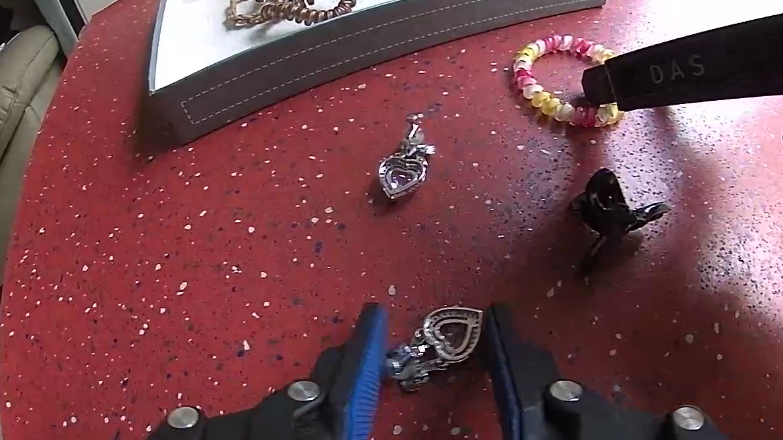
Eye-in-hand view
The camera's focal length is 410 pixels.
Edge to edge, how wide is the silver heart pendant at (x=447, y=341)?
Around 1.6 centimetres, I'd say.
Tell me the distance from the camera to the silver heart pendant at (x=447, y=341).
The camera is 12.4 centimetres from the silver heart pendant at (x=447, y=341).
